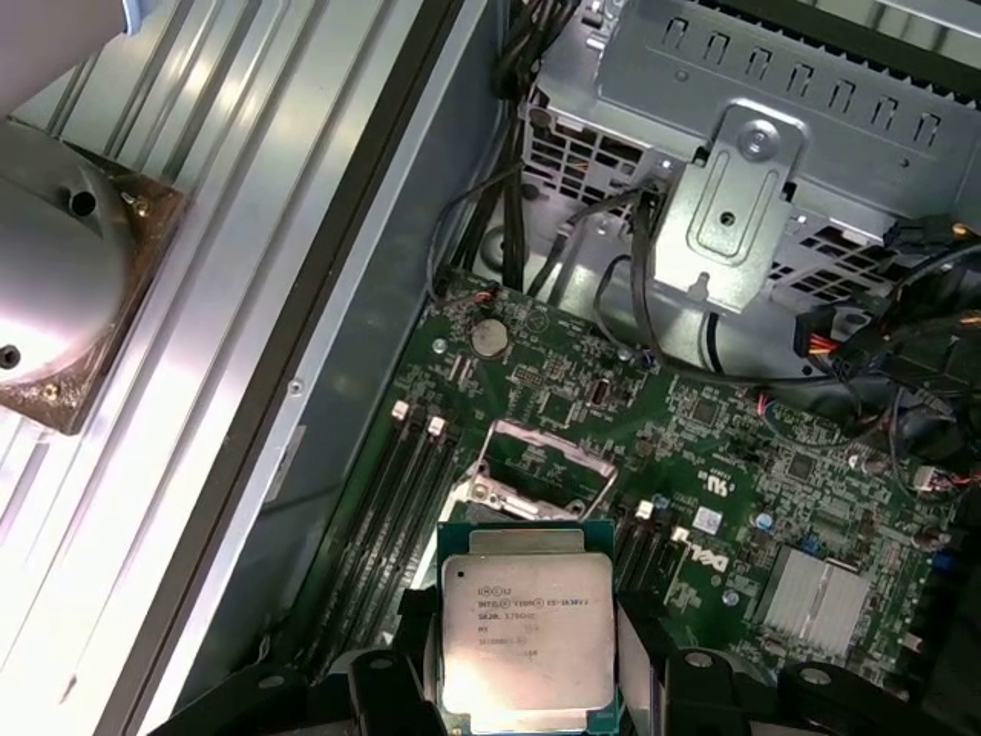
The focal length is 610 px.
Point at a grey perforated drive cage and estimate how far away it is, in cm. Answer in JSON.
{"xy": [791, 144], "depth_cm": 25.5}
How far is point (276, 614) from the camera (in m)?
0.316
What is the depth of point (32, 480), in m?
0.354
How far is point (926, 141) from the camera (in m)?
0.252
